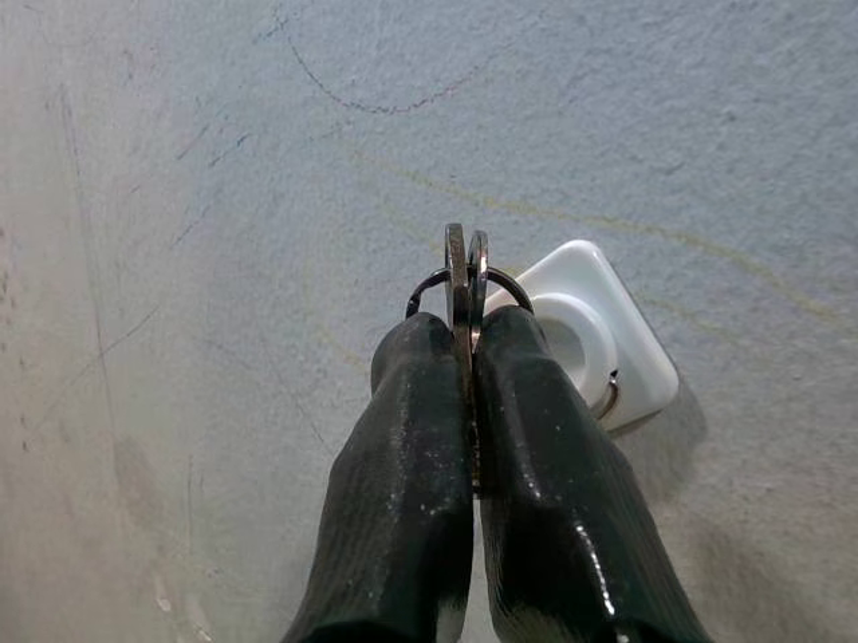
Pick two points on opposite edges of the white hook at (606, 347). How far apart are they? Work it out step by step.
Actual size ≈ 4.0 cm
Opposite edges: (547, 255), (649, 415)
Apparent size = √((649 - 547)² + (415 - 255)²) = 190 px
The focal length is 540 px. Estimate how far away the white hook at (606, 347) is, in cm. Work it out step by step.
Distance = focal length · actual size / apparent size = 540 · 4.0 / 190 = 11.4 cm
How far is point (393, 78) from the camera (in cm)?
14.1
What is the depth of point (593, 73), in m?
0.110
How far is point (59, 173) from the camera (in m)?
0.296
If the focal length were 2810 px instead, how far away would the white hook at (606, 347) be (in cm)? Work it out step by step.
Distance = focal length · actual size / apparent size = 2810 · 4.0 / 190 = 59.2 cm
